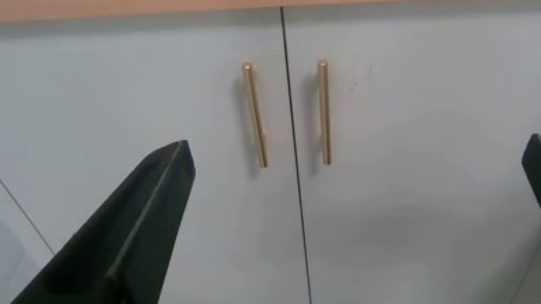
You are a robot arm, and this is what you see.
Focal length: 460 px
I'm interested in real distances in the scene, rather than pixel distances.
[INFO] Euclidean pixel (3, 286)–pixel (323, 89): 54.1 centimetres.
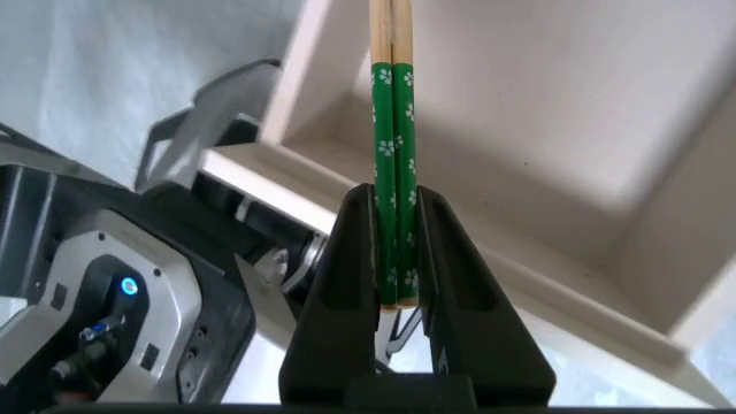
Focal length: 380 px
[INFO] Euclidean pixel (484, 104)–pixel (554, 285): 21.2 centimetres.
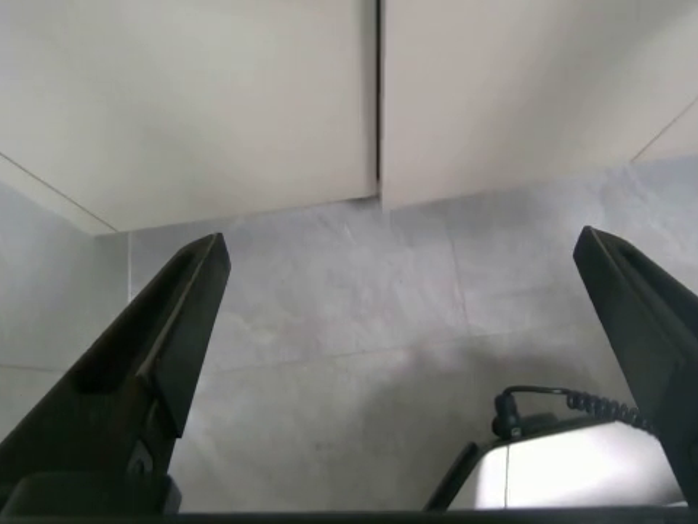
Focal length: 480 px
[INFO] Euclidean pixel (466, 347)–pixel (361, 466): 25.1 centimetres.
